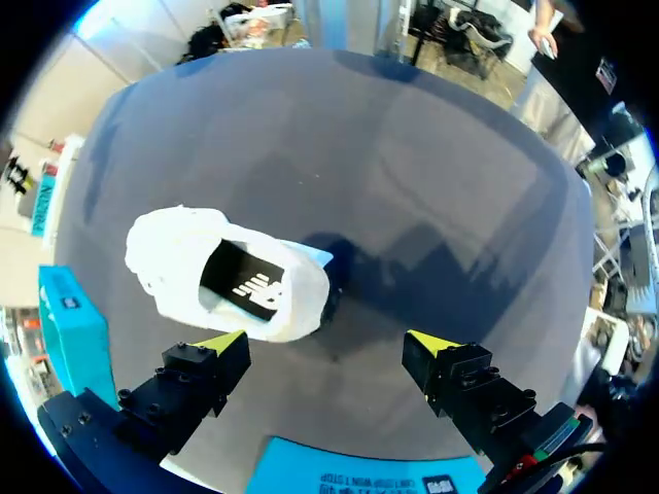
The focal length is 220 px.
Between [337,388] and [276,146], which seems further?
[276,146]

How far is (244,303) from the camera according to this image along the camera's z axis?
0.626ft

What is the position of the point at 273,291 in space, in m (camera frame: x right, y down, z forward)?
(-0.051, 0.037, 0.199)

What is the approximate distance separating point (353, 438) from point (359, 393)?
0.282 ft

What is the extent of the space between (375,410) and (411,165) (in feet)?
1.037

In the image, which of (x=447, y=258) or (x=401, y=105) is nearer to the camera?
(x=447, y=258)

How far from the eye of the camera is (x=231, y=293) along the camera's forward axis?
0.195m

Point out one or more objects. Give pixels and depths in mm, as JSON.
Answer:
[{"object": "shoe", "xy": [221, 272], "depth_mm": 200}]

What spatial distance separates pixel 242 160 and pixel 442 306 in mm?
315

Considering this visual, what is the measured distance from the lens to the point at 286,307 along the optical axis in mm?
127

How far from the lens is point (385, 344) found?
0.229 metres

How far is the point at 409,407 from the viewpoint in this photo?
0.218m

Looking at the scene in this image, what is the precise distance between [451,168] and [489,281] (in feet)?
0.517

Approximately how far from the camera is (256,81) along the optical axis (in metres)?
0.272

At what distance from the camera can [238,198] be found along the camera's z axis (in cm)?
25.5

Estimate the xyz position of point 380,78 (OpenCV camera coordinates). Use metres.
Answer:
(0.084, -0.277, 0.259)

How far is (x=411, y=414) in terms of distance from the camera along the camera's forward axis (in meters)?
0.216

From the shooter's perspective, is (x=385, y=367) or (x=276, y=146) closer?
(x=385, y=367)
